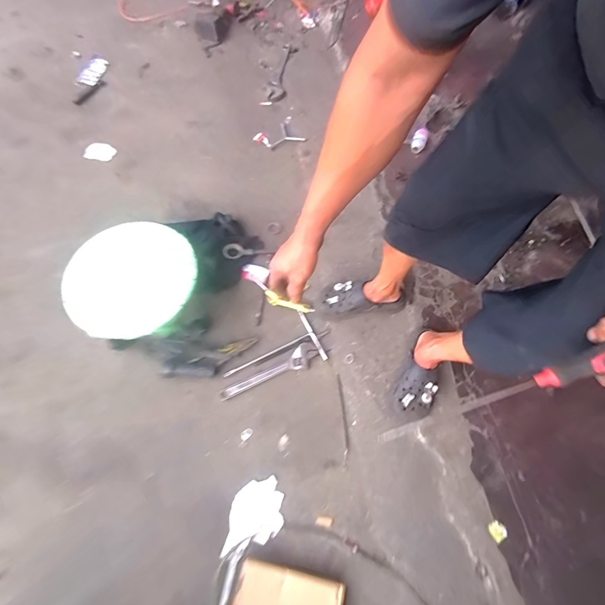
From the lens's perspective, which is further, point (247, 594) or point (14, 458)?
point (14, 458)

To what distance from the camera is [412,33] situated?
24.3cm

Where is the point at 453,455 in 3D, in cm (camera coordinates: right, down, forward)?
(36.7, 37.1, 80.2)

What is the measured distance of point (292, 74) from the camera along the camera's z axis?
1.321 meters

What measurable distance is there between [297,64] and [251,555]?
164.0 centimetres

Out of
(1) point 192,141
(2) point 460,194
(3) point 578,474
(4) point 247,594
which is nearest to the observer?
(2) point 460,194

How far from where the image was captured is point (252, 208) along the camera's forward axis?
3.724 feet

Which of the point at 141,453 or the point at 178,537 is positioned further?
the point at 141,453

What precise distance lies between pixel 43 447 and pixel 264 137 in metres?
1.144

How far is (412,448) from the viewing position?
2.646 ft

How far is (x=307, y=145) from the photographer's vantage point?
3.901 ft

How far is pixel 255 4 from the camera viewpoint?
1519 millimetres

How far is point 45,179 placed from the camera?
111.3 cm

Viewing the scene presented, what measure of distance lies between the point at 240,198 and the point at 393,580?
111.4 cm

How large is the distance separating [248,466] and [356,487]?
264 mm

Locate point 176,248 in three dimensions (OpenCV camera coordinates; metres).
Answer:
(-0.318, -0.136, 0.836)

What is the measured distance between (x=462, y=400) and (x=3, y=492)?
111.0 cm

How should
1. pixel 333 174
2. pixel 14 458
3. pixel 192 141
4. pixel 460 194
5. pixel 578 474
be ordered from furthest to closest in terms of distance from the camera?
1. pixel 192 141
2. pixel 578 474
3. pixel 14 458
4. pixel 460 194
5. pixel 333 174

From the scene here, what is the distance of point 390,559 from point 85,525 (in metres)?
0.679

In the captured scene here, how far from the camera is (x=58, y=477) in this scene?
2.549ft

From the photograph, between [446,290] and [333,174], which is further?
[446,290]

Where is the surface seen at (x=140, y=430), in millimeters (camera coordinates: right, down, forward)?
(-407, 322, 831)

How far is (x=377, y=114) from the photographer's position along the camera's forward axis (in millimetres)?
314
